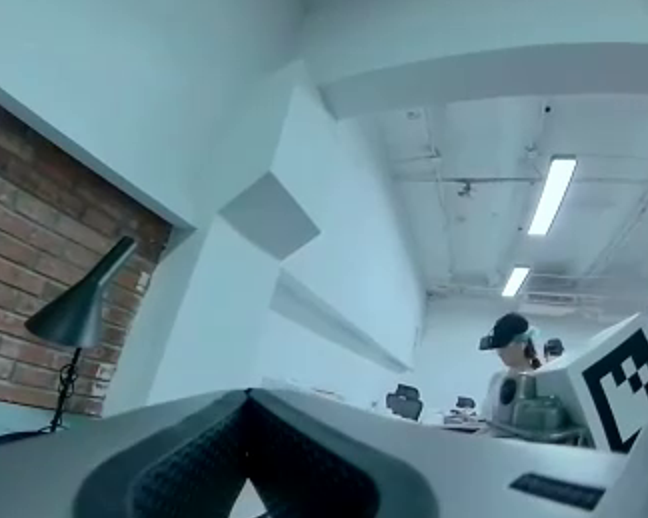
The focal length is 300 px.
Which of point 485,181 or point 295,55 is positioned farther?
point 485,181

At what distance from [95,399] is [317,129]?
1.186 meters

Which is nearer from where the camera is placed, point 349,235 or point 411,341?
point 349,235

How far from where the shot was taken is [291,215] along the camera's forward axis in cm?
100.1

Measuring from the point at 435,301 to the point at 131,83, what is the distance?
6.027 metres

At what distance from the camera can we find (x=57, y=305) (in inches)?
15.35

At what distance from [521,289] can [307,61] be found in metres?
5.374

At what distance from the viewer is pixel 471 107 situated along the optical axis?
2.280 meters

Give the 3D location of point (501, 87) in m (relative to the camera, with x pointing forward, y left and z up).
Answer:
(0.974, -0.669, 0.596)

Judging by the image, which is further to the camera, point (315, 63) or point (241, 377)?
point (315, 63)

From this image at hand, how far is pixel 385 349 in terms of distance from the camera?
10.212ft

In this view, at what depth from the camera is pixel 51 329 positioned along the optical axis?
365 millimetres

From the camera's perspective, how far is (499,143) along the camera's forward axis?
256.0 cm

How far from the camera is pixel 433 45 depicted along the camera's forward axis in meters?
0.947

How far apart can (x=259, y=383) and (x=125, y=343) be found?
30.83 inches

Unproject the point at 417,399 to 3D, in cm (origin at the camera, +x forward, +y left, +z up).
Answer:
(392.9, -128.3, -184.2)

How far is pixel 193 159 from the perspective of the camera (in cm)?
81.3

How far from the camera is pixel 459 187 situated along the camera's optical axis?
302.9 centimetres

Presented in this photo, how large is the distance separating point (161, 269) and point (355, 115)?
0.987 metres

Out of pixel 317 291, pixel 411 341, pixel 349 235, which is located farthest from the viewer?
pixel 411 341

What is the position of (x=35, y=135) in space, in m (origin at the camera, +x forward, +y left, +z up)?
(0.476, 0.682, 0.304)

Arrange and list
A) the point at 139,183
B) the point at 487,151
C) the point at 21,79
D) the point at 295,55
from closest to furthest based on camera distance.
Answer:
the point at 21,79 → the point at 139,183 → the point at 295,55 → the point at 487,151

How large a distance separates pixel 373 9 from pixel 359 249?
4.788 feet
